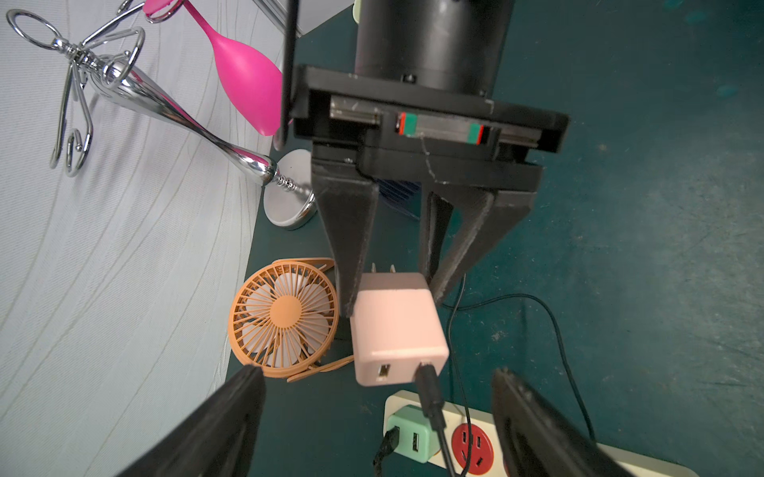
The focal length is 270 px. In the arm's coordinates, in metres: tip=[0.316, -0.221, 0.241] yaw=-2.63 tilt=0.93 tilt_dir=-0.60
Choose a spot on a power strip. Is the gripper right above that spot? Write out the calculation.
Power strip: pixel (646, 462)
Where the gripper would land: (405, 374)
Gap right in the image ≈ 0.102 m
Gap up in the image ≈ -0.072 m
Image right, in the arm's axes = (cos(yaw), sin(yaw)) = (cos(-2.63), sin(-2.63)) = (-0.872, -0.490)
Image up, in the arm's axes = (-sin(yaw), cos(yaw)) = (0.490, -0.872)
Move = gap right · image right + gap up · image up = 0.102 · (-0.872, -0.490) + (-0.072) · (0.490, -0.872) = (-0.124, 0.013) m
Target = tip + move = (0.316, -0.221) + (-0.124, 0.013) = (0.192, -0.208) m
Length of the move = √((-0.124)² + 0.013²) = 0.125 m
Lined up (within 0.02 m)? 0.125 ≥ 0.02, so no
